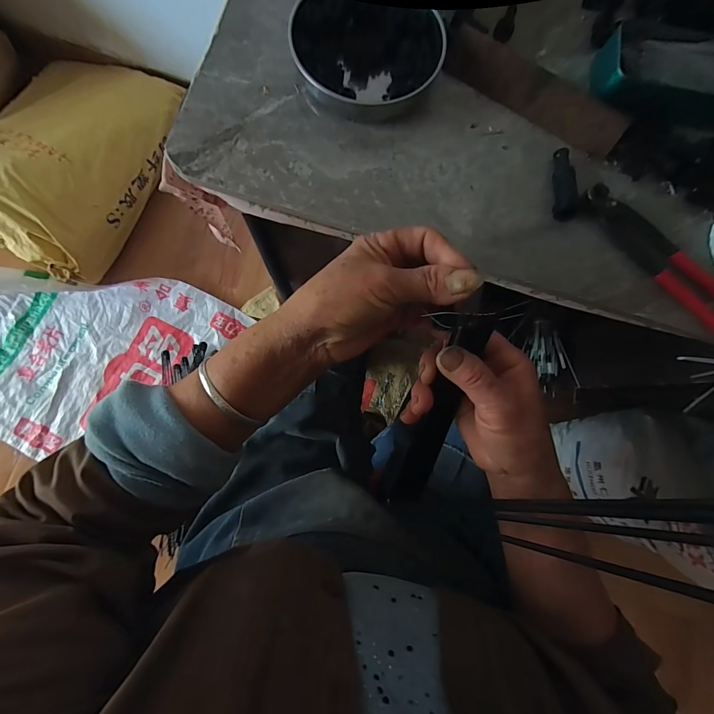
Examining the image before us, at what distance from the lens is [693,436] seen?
2.758 feet

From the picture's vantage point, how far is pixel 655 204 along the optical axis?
0.358 m

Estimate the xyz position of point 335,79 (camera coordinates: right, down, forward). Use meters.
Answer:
(-0.021, -0.266, 0.339)

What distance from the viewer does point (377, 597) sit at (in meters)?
0.238

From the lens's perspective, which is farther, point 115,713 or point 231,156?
point 231,156

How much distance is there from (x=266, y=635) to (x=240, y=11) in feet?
1.701

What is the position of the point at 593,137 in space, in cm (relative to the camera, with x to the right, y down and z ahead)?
(23.0, -21.4, 34.5)

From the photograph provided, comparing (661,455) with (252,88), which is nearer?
(252,88)

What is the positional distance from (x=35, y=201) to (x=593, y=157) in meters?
1.185

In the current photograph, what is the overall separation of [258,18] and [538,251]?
1.186 ft

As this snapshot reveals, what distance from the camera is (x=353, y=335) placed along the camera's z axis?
0.226 metres

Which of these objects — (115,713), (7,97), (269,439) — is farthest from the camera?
(7,97)

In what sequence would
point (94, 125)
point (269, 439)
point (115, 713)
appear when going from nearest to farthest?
point (115, 713)
point (269, 439)
point (94, 125)

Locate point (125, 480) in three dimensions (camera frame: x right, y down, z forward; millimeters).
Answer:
(-136, 73, 209)

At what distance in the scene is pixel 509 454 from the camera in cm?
24.1

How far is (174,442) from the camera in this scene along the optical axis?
0.210 metres

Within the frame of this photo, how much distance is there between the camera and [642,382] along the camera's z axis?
81.7 centimetres

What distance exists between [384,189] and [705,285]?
1.033 feet

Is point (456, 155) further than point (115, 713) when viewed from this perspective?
Yes

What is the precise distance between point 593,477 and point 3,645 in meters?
1.076

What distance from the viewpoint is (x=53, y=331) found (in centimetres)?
106.9

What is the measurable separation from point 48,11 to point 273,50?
1.283 meters

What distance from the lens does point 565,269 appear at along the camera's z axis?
33.8 cm
